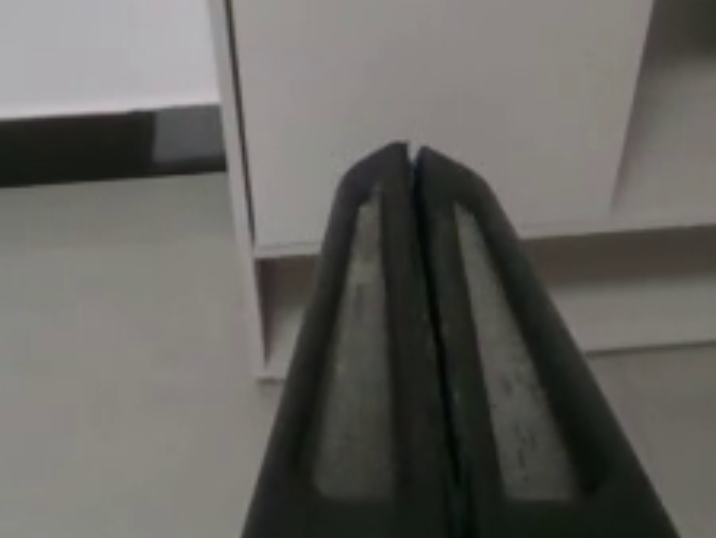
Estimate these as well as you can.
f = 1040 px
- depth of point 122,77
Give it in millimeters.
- It's 756 millimeters away.
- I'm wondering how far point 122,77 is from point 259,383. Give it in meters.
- Looks like 0.252 meters.
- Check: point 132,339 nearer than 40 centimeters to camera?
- no
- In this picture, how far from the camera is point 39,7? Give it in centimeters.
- About 71.2 centimeters from the camera.
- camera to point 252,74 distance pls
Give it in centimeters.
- The camera is 50.4 centimeters from point 252,74.
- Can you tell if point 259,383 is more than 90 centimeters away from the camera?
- no
